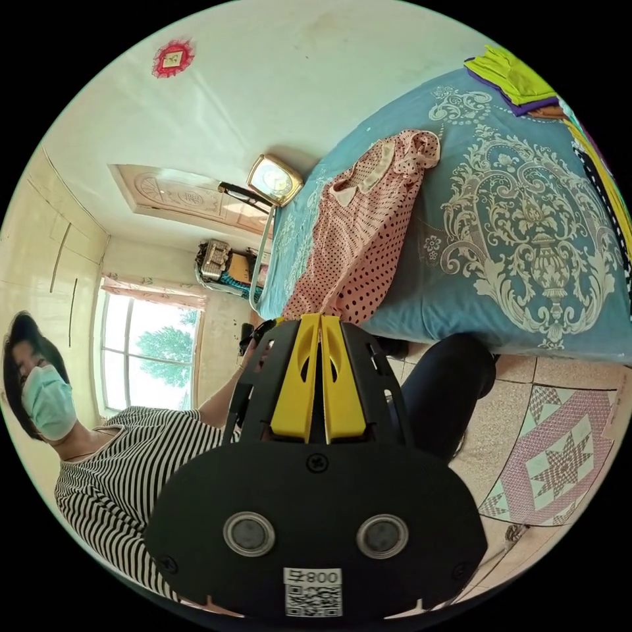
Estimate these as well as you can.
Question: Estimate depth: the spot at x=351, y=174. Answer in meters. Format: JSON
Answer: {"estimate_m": 0.63}

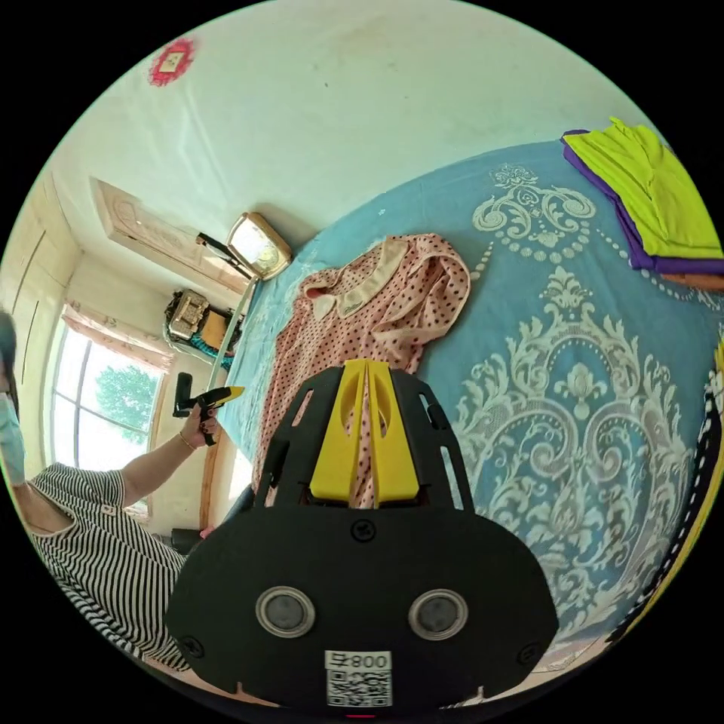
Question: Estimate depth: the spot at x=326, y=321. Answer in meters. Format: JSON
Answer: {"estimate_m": 0.57}

